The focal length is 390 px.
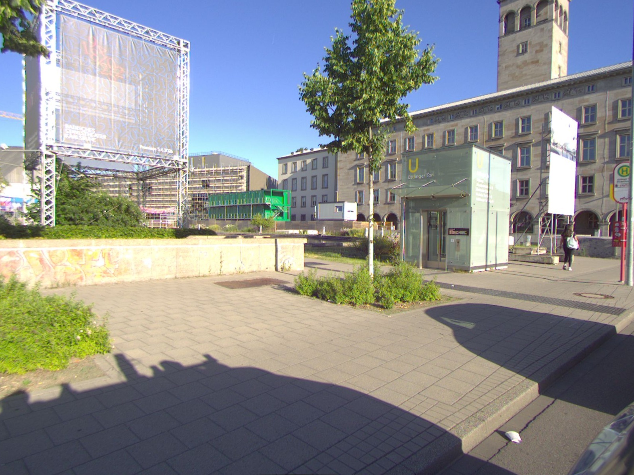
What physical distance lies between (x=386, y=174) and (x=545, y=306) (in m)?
64.4

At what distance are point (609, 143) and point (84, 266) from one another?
56.9 metres

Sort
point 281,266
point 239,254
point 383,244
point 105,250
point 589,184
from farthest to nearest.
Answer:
point 589,184
point 383,244
point 281,266
point 239,254
point 105,250

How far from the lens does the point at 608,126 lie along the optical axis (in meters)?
47.6

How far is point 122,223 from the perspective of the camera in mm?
14857

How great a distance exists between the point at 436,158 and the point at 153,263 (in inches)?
407

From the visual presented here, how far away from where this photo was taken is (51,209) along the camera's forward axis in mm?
13234

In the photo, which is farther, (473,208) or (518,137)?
(518,137)

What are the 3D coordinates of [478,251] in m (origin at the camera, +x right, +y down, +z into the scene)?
(5.57, 0.47, 13.86)

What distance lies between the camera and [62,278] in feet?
25.1

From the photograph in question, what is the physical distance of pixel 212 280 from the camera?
355 inches

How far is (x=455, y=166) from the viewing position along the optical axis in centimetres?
1387

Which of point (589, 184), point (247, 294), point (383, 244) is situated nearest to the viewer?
point (247, 294)

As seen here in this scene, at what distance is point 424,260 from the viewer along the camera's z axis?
590 inches

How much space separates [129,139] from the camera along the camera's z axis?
14.7 m

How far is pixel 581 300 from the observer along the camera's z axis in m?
8.29

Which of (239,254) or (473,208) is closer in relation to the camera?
(239,254)

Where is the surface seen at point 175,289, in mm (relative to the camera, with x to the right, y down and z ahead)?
(-2848, 1003, 7818)

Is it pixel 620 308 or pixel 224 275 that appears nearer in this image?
pixel 620 308

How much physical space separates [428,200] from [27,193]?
14660mm

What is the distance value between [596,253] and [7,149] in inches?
1203

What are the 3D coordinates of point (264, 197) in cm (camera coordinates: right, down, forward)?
(-1020, -754, 7601)

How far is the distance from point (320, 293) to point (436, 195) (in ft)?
26.9
